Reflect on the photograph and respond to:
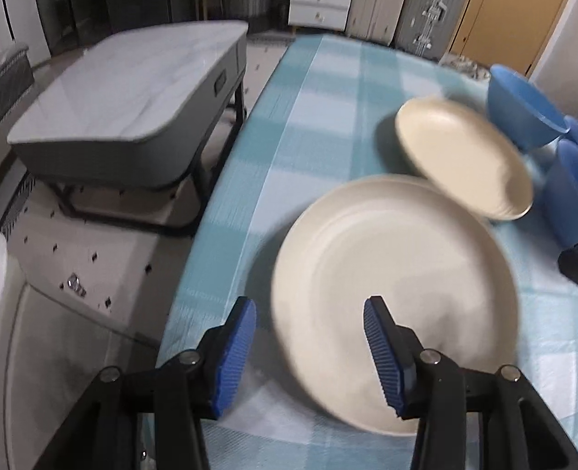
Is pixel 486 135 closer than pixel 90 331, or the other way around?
pixel 90 331

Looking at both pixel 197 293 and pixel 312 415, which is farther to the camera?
pixel 197 293

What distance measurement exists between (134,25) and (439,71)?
189.2 centimetres

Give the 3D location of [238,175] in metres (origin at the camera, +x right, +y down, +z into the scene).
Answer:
(-0.046, -0.054, 0.251)

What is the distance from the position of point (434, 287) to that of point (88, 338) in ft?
1.17

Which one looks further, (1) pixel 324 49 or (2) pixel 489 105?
(1) pixel 324 49

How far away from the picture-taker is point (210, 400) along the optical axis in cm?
6.4

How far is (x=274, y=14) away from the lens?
4.452 feet

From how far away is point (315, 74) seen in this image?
0.36 metres

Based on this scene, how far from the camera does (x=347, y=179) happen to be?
0.26 meters

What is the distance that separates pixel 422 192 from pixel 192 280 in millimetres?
198

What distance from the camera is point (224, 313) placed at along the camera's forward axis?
0.619 feet

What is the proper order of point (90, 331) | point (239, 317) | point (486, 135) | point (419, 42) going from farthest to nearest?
1. point (419, 42)
2. point (486, 135)
3. point (90, 331)
4. point (239, 317)

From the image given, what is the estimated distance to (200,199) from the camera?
698 mm

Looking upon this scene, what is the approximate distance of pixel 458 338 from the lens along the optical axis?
17.6 cm

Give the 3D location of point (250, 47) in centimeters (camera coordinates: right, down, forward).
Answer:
(-23.1, -103.3, 129.9)

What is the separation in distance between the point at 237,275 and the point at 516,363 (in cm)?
25.5

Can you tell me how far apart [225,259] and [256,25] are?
1.74 metres

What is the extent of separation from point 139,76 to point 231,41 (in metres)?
0.26

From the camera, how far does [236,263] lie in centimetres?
20.8

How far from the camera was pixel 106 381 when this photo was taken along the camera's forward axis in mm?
62

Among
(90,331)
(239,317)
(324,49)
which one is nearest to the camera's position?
(239,317)

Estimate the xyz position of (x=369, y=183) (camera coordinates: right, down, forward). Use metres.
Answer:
(0.064, -0.041, 0.217)
